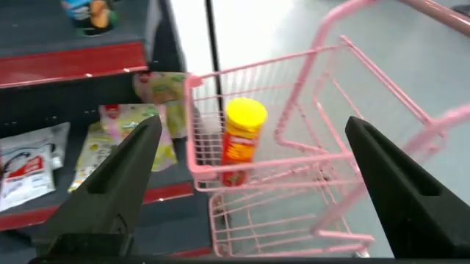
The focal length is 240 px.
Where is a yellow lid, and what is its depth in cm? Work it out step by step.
Position in the image: (247, 113)
Endpoints: (227, 104), (265, 120)
Size in pixels = √((265 − 227)² + (120 − 104)²) = 41 px
Actual size ≈ 7.1 cm
Distance from the camera = focal length × actual size ÷ size in pixels = 240 × 7.1 ÷ 41 = 41.6 cm
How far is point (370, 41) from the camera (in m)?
2.210
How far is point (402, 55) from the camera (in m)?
2.050
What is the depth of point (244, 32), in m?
2.254
